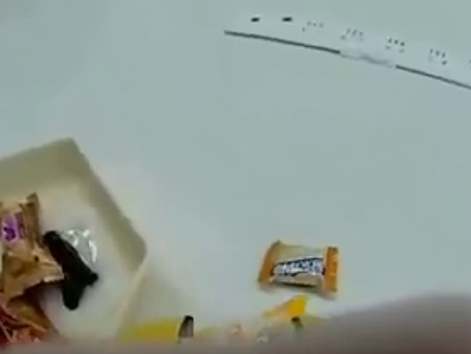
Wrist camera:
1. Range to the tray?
Maybe 8.3 in.
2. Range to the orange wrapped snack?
Maybe 7.0 in.
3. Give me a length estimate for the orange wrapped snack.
Estimated 1.6 in.
